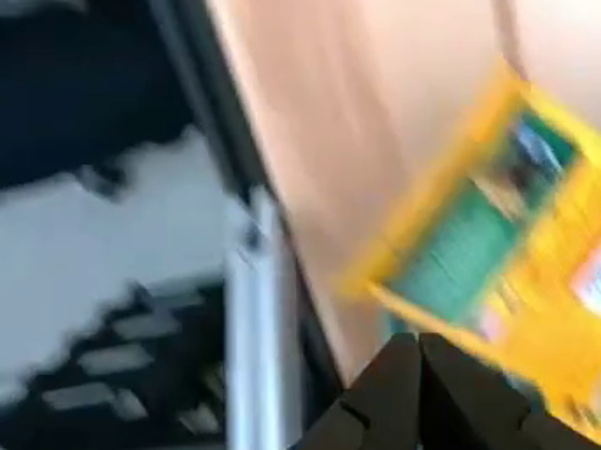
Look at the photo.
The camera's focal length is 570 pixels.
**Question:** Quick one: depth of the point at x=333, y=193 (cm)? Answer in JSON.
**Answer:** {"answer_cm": 23.2}

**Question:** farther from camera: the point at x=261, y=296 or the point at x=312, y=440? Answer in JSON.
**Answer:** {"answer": "point at x=261, y=296"}

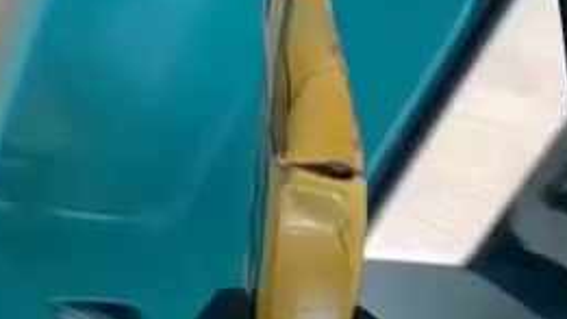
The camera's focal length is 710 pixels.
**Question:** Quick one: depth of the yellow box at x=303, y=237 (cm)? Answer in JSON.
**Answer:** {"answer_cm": 7.1}

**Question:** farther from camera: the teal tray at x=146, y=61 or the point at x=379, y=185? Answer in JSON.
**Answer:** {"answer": "point at x=379, y=185"}

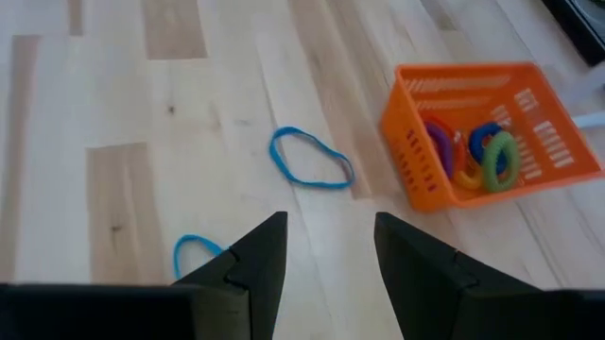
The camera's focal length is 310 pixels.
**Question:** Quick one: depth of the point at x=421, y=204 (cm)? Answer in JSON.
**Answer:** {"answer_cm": 23.7}

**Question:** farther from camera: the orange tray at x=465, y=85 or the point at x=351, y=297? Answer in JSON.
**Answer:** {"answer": "orange tray at x=465, y=85"}

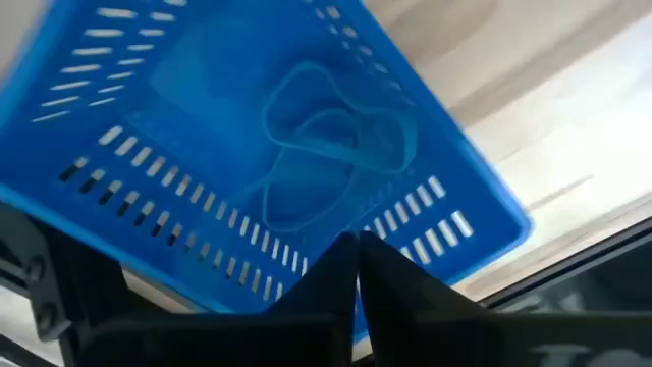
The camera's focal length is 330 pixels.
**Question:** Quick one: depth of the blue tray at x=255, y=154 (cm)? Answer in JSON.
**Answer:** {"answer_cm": 15.9}

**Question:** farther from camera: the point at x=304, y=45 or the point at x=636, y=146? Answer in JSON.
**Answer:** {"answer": "point at x=636, y=146"}

